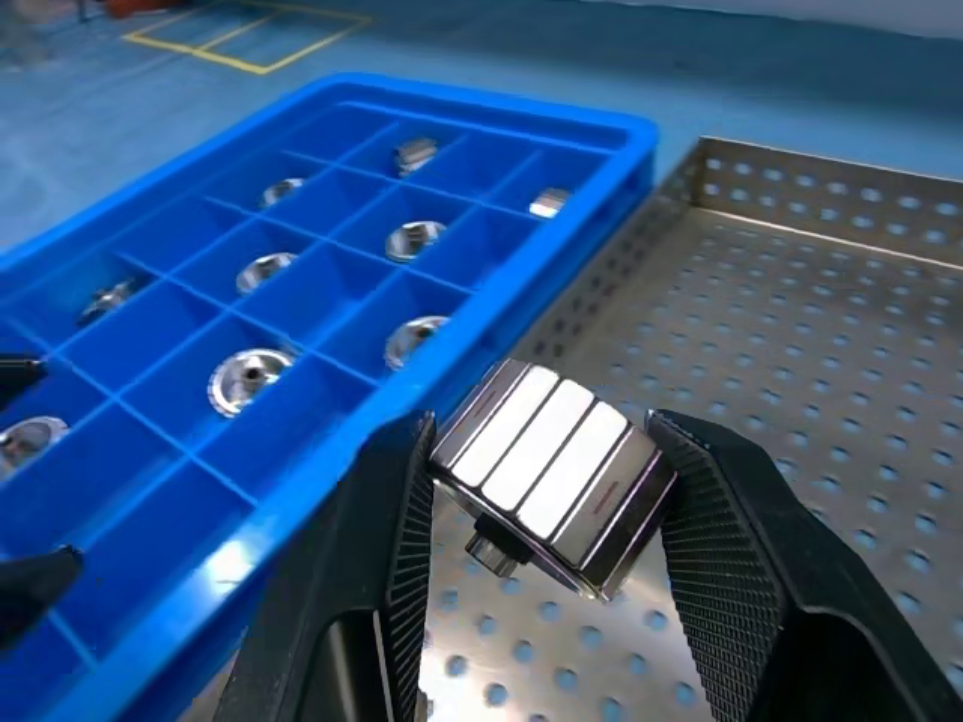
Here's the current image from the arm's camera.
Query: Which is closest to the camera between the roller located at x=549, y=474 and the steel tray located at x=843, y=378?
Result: the roller
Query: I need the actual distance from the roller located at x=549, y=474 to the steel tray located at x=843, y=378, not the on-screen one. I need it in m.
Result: about 0.232 metres
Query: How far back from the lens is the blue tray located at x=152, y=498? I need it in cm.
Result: about 20.7 centimetres
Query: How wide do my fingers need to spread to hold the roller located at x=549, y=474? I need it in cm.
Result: about 3.4 centimetres
